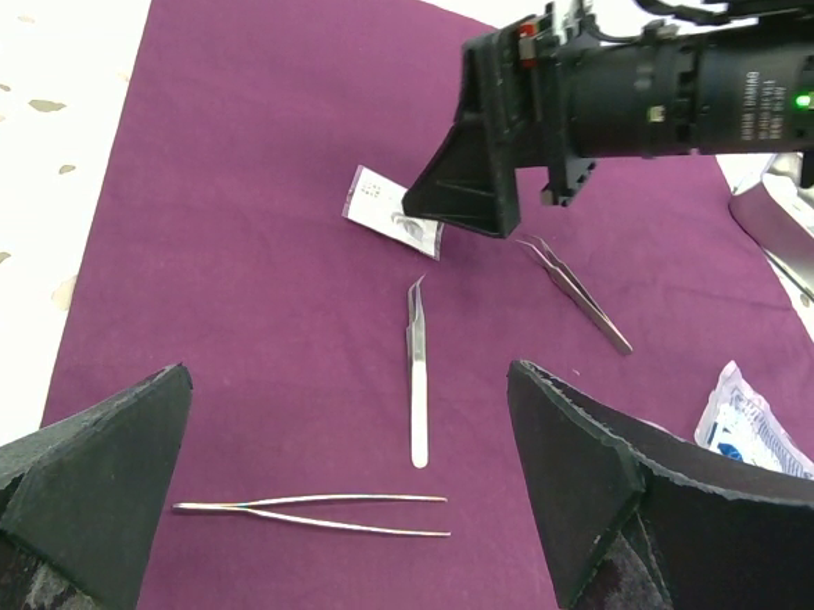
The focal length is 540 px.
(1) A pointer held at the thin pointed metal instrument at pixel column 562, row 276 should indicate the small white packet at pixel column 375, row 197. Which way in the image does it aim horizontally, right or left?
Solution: left
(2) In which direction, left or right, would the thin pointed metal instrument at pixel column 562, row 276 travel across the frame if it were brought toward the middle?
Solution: left
